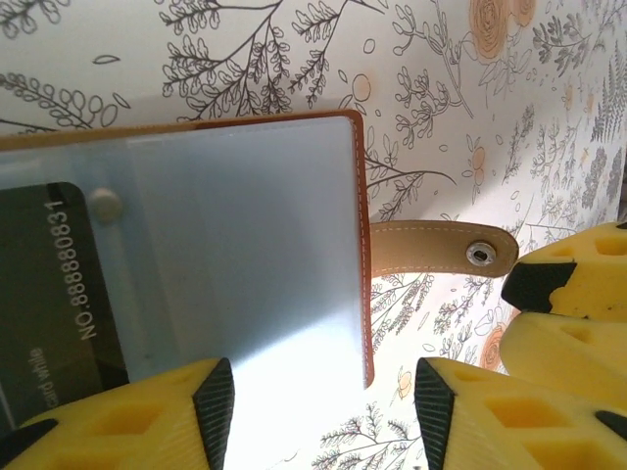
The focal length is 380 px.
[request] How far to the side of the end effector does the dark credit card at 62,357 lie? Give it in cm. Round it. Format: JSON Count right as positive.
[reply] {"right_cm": -5}
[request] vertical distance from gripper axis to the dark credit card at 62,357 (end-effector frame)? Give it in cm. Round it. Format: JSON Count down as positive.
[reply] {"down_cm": -2}
